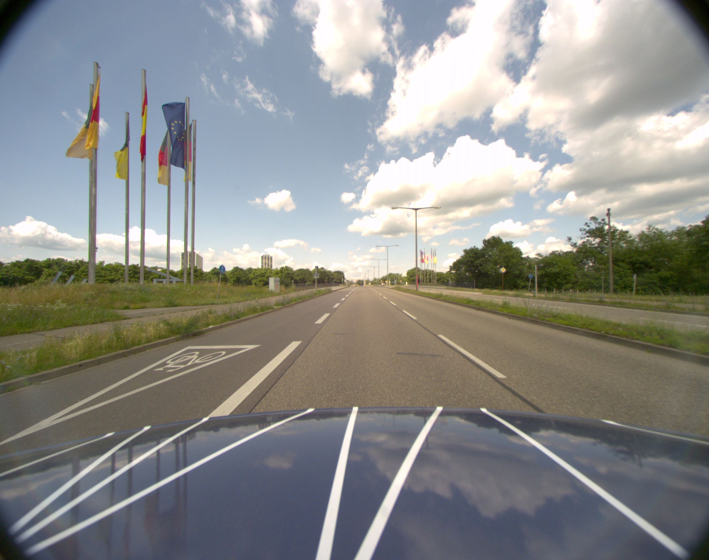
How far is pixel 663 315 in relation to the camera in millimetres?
11375

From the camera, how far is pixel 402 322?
31.9 ft

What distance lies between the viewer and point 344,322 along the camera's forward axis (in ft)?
33.5

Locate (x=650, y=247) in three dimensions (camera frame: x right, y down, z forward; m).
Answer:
(37.01, -4.48, 31.27)

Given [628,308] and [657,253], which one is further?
[657,253]

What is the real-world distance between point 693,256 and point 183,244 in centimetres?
5019

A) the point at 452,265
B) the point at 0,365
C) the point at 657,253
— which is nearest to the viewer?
the point at 0,365

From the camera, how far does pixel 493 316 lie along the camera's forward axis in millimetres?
10438

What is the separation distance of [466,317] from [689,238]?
111 ft

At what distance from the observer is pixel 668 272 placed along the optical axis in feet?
94.2

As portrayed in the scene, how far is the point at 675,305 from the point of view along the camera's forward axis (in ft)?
46.1

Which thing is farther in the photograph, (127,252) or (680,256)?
(680,256)

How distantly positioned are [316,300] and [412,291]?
1119cm

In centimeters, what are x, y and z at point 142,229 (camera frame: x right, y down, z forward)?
(-1832, -462, 2139)

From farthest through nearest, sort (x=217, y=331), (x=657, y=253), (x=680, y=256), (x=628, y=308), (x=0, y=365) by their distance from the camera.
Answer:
(x=657, y=253) → (x=680, y=256) → (x=628, y=308) → (x=217, y=331) → (x=0, y=365)

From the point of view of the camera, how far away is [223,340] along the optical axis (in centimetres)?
779

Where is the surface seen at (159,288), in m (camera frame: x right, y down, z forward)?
(-16.62, 0.52, 21.07)

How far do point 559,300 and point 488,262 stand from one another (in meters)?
31.7

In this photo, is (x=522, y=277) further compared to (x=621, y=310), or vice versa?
(x=522, y=277)

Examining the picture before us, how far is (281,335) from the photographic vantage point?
8.12 metres

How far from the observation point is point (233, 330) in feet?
31.0

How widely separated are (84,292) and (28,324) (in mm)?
12162

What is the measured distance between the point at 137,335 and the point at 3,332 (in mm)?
4620
